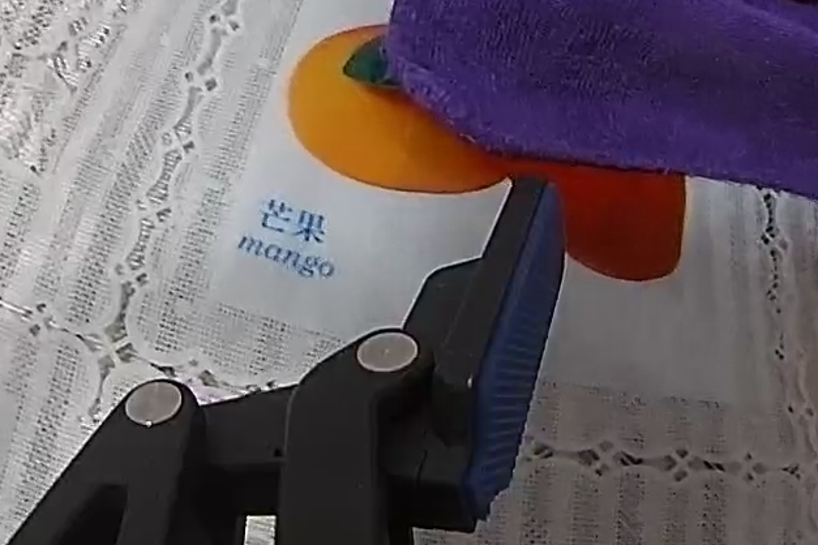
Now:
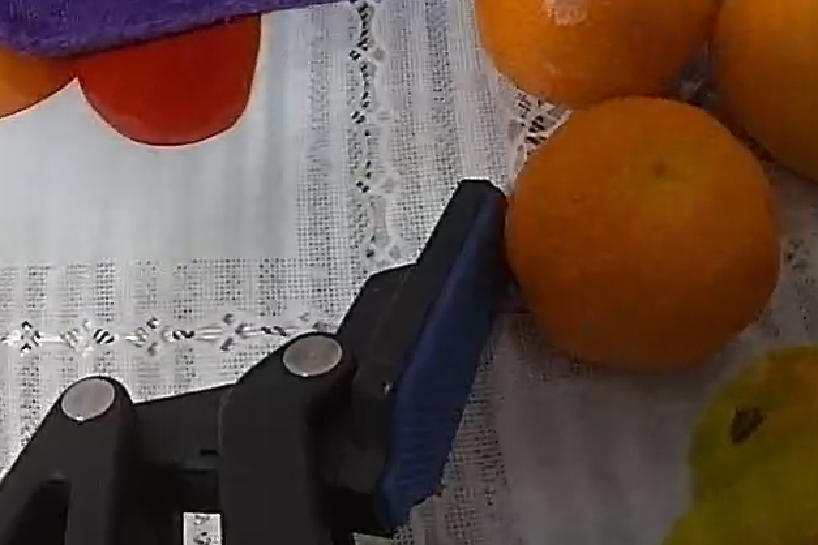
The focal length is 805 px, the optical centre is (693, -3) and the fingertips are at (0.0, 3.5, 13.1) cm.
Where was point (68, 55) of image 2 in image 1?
[506, 153]
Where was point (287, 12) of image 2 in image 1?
[706, 181]
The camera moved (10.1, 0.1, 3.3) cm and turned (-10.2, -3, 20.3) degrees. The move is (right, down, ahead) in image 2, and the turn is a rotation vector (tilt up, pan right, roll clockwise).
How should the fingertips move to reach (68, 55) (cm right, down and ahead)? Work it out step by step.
In image 1: (506, 153)
Lens distortion: too large to triangulate
Estimated depth ≈ 12.3 cm
Right of the camera ≈ -12.3 cm
Down from the camera ≈ 1.1 cm
From the fingertips = (right, down, depth) − fingertips = (-12.3, 1.1, 12.3) − (0.0, 3.5, 13.1) = (-12.3, -2.4, -0.8) cm
If I closed now, would that point be between the fingertips? no
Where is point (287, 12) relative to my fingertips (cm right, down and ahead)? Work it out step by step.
In image 1: (706, 181)
Lens distortion: too large to triangulate
Estimated depth ≈ 14.5 cm
Right of the camera ≈ -8.0 cm
Down from the camera ≈ 0.3 cm
From the fingertips = (right, down, depth) − fingertips = (-8.0, 0.3, 14.5) − (0.0, 3.5, 13.1) = (-8.0, -3.2, 1.4) cm
If I closed now, would that point be between the fingertips? no
